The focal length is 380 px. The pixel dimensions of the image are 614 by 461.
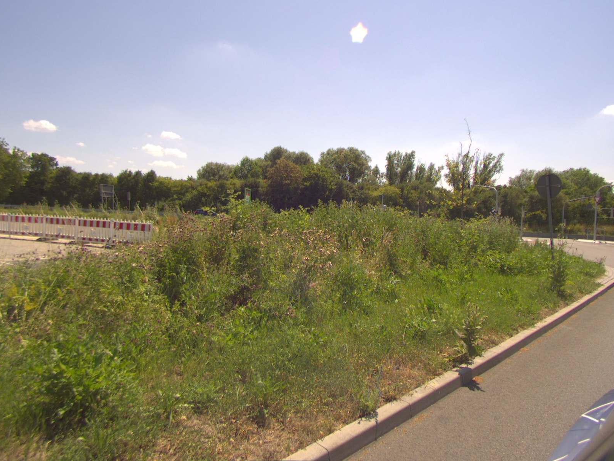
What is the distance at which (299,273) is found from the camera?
16.9ft

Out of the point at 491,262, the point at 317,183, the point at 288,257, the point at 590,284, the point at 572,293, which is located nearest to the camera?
the point at 288,257

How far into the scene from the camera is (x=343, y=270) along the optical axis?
224 inches

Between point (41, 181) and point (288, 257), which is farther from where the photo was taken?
point (41, 181)

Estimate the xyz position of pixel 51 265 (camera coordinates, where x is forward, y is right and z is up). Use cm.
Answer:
(440, -304, -40)

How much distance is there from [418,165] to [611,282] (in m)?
66.1

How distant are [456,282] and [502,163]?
7702cm

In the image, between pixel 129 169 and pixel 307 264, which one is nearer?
pixel 307 264

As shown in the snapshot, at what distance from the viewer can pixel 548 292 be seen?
7999mm

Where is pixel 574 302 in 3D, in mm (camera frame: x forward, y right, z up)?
(7722, 5213, -1345)

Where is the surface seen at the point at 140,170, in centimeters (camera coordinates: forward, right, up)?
(6804, -3043, 1049)

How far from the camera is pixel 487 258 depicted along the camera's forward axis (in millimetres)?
11084

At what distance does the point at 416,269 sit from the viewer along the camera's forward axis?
331 inches

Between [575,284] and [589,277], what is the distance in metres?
1.45

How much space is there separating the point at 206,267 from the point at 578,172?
96.3 meters

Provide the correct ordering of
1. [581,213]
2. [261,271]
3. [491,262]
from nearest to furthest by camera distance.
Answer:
1. [261,271]
2. [491,262]
3. [581,213]

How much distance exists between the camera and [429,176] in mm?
75929

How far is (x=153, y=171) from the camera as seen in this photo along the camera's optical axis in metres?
67.6

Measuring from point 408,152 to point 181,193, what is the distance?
4412 centimetres

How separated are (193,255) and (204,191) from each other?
211 ft

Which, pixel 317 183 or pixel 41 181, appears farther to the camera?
pixel 41 181

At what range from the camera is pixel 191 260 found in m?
4.89

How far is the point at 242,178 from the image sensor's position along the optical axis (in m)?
68.8
